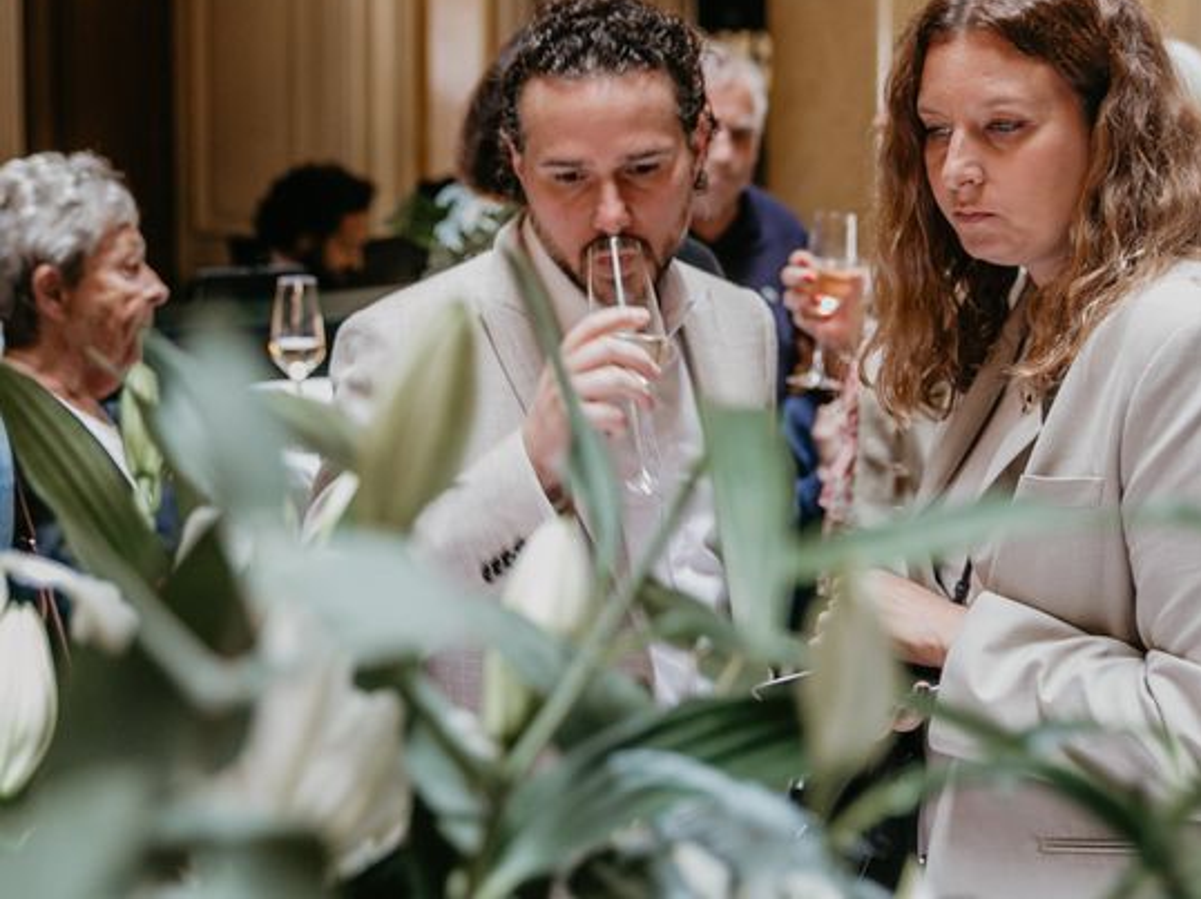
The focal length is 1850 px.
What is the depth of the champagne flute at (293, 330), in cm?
330.1
